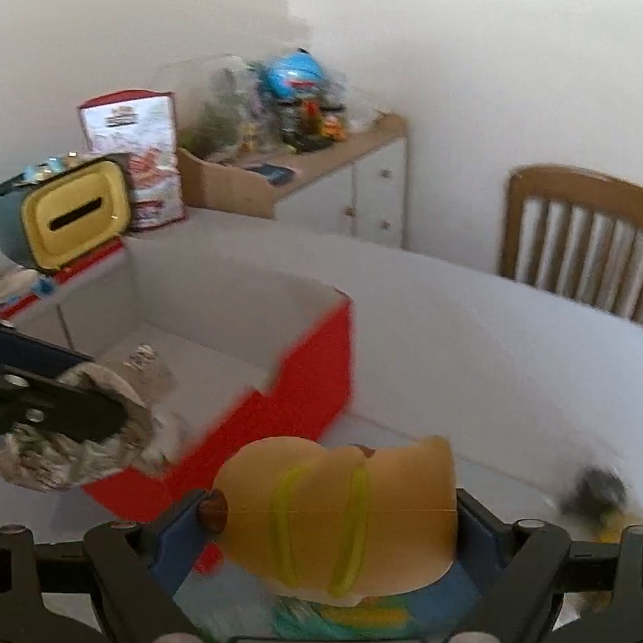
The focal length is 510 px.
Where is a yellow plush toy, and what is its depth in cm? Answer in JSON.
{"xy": [341, 525], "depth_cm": 10.6}
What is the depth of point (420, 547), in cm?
10.7
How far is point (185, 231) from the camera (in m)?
0.75
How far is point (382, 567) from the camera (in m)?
0.11
